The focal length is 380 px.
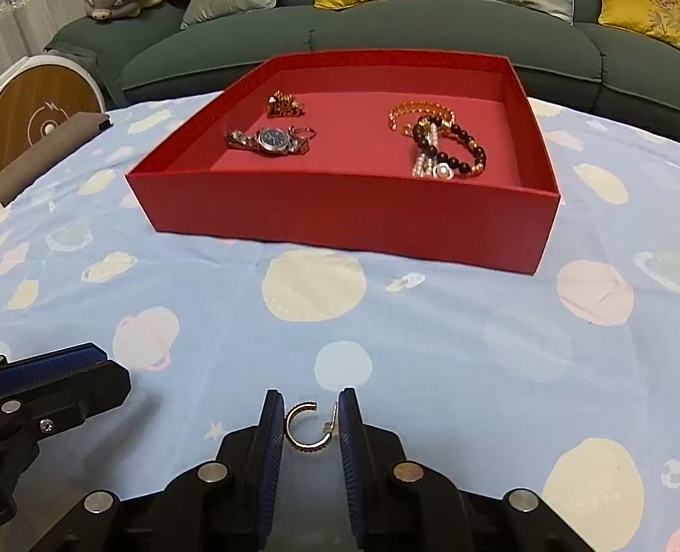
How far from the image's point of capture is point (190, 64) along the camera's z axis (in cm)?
91.9

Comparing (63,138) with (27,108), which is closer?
(63,138)

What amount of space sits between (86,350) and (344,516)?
0.119 m

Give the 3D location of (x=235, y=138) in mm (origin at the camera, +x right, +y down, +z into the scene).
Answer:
(-85, -116, 295)

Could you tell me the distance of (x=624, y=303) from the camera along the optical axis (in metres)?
0.158

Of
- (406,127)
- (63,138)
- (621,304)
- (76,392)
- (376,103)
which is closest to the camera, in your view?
(76,392)

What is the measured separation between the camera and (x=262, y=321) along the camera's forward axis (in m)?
0.178

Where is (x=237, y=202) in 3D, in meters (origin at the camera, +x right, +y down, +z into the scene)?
(-0.055, -0.040, 0.198)

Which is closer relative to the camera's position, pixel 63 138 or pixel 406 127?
pixel 406 127

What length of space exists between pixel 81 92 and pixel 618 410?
1421 millimetres

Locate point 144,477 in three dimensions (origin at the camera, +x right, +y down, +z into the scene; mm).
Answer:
(-81, 84, 127)

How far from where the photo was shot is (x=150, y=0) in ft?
3.273

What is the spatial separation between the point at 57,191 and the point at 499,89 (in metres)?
0.481

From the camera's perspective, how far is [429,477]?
74 millimetres

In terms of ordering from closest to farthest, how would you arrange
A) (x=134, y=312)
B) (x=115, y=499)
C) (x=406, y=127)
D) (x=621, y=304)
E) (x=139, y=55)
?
(x=115, y=499) < (x=621, y=304) < (x=134, y=312) < (x=406, y=127) < (x=139, y=55)

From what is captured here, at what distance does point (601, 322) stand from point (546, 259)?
1.83 inches

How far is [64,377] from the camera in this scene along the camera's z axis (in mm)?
98

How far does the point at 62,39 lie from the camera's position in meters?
0.908

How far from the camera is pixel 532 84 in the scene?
0.699 metres

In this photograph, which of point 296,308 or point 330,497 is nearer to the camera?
point 330,497

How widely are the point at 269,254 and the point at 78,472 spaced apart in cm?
15.5

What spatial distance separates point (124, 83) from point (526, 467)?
1.403 meters

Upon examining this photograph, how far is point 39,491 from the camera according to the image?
11.8 centimetres
